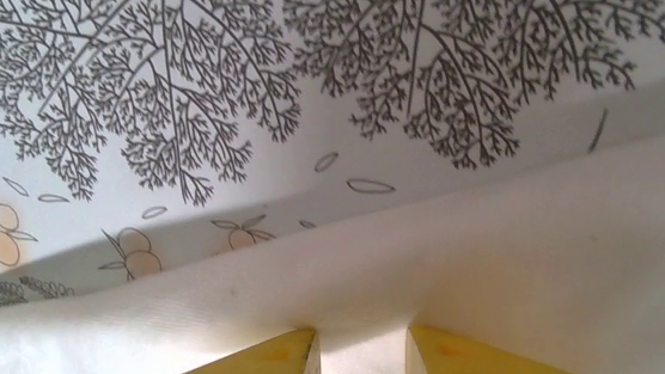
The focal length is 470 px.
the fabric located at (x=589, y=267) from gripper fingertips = 45mm
